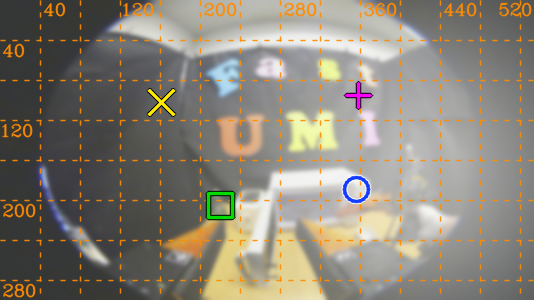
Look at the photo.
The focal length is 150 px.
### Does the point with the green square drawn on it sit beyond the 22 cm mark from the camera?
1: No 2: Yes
2

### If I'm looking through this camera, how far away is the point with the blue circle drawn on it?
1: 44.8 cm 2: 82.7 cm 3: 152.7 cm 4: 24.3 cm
1

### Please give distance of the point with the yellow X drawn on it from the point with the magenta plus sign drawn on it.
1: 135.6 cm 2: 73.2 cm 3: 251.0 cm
1

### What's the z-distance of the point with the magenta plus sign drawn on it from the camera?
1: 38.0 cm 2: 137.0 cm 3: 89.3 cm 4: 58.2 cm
3

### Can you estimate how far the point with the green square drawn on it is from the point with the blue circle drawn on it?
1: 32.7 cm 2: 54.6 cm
2

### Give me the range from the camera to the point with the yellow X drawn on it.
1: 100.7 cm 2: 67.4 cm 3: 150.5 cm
2

